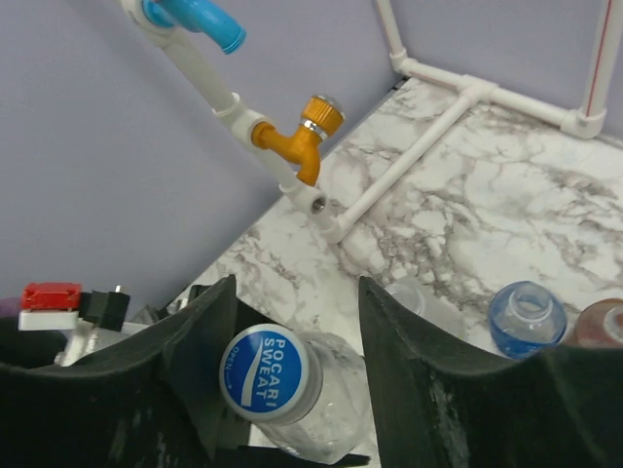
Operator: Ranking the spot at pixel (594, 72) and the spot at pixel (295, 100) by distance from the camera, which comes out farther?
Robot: I think the spot at pixel (295, 100).
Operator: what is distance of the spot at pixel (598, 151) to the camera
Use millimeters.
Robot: Estimated at 550 millimetres.
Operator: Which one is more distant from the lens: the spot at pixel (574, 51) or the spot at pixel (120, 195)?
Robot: I think the spot at pixel (120, 195).
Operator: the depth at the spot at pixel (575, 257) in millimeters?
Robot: Depth: 497 millimetres.
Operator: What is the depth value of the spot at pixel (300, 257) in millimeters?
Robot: 680 millimetres.
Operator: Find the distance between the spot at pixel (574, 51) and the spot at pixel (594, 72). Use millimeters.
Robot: About 43 millimetres apart.
